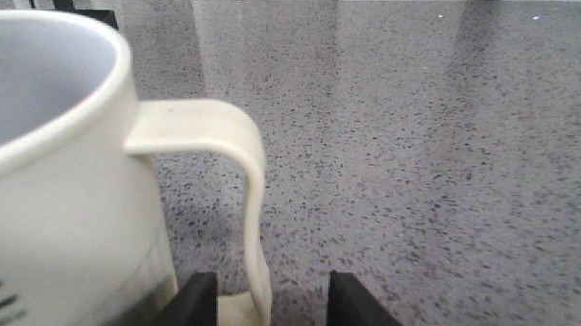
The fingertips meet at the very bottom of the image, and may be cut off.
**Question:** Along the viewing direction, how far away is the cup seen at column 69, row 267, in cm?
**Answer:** Around 9.0 cm

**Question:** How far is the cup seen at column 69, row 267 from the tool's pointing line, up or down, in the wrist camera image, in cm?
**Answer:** Up: 2.6 cm

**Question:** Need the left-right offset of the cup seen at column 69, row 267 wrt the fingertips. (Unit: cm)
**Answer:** Left: 4.1 cm

